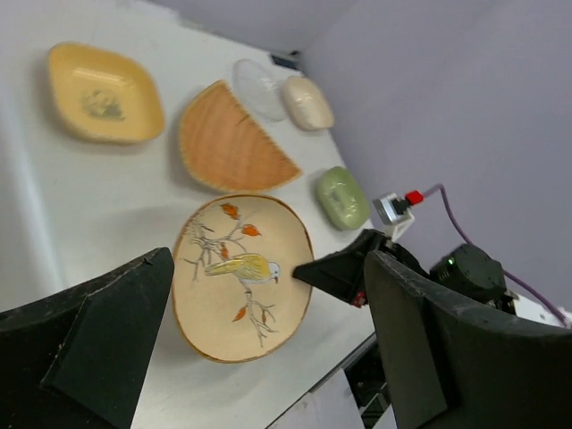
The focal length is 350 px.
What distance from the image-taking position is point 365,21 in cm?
87.9

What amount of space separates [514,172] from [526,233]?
0.13 metres

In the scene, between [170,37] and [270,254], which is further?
[170,37]

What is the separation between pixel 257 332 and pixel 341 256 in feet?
0.46

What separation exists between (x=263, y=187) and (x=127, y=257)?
10.33 inches

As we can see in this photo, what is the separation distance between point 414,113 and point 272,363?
65.4 cm

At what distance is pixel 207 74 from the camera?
0.68 m

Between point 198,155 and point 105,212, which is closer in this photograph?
point 105,212

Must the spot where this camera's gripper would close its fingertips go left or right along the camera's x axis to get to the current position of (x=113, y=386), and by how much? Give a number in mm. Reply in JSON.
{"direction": "left", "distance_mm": 42}

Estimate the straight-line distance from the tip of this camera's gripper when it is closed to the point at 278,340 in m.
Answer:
0.31

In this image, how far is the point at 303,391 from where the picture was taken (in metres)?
0.54

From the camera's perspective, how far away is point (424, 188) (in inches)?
33.26

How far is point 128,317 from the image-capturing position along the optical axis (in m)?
0.11

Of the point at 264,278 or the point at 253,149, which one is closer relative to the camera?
the point at 264,278

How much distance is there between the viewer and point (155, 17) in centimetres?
64.8

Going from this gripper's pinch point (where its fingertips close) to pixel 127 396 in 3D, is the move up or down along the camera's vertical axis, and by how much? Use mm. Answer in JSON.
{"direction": "down", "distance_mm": 39}

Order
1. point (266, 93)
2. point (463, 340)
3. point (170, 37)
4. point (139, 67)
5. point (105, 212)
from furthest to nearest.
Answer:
point (266, 93) → point (170, 37) → point (139, 67) → point (105, 212) → point (463, 340)

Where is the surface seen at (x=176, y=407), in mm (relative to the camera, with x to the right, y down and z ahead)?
(-120, 222, 406)

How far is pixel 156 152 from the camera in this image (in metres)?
0.53

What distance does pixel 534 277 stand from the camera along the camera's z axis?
28.63 inches

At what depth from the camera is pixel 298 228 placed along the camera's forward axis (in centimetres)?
46.8

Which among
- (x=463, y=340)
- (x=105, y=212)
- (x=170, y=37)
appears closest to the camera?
(x=463, y=340)

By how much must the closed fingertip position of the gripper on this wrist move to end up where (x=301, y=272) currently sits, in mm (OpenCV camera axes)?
(35, 54, 310)

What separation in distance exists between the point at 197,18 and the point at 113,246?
1.837 ft

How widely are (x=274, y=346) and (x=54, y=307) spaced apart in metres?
0.36

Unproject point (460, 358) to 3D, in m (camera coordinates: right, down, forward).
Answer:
(0.036, 0.028, 0.069)

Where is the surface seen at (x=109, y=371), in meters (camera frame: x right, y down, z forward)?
(-0.047, 0.043, 0.097)
